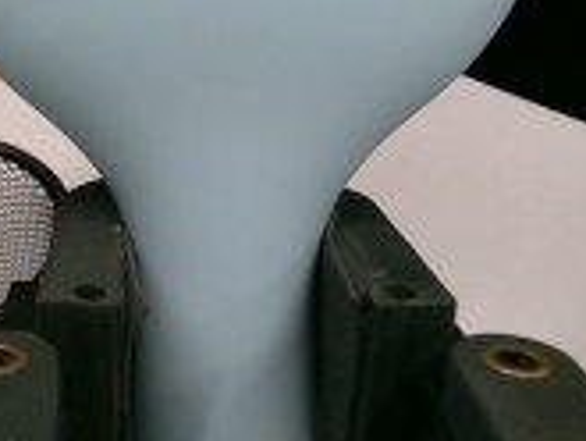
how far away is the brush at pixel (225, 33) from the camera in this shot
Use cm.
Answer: 8.5 centimetres.
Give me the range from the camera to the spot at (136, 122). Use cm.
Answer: 9.0 centimetres.
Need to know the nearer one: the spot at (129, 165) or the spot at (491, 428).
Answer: The spot at (491, 428).
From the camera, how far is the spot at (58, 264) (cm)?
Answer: 8.4 centimetres.
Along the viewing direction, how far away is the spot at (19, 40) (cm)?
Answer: 8.6 centimetres.
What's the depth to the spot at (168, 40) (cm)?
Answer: 8.5 centimetres.
